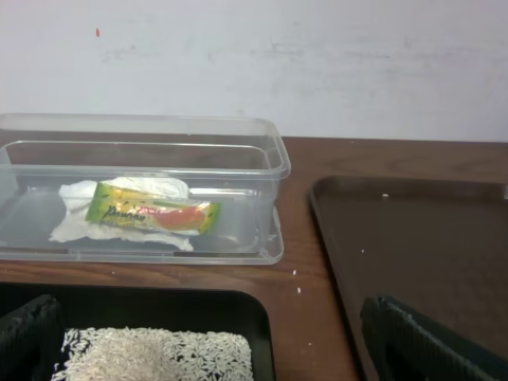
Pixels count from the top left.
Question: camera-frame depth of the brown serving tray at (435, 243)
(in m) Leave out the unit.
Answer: 0.365

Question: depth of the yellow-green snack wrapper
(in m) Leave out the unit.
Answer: 0.315

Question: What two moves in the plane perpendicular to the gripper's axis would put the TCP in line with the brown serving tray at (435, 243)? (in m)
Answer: 0.242 to the right, 0.139 down

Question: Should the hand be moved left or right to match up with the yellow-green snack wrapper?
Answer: left

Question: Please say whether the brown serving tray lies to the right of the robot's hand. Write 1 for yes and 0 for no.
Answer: 1

